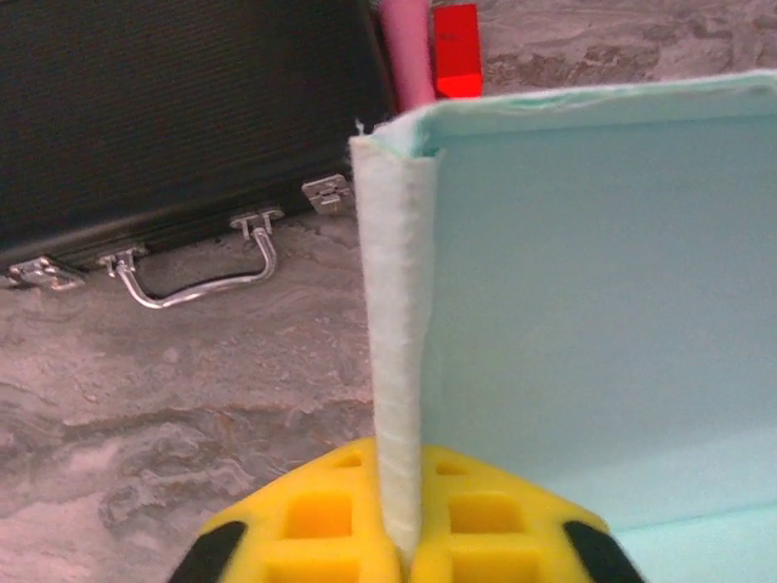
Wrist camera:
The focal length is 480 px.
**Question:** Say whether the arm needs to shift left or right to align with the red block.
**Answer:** right

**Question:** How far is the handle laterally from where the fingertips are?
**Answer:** left 0.093 m

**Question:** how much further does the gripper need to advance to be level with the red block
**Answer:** about 0.295 m

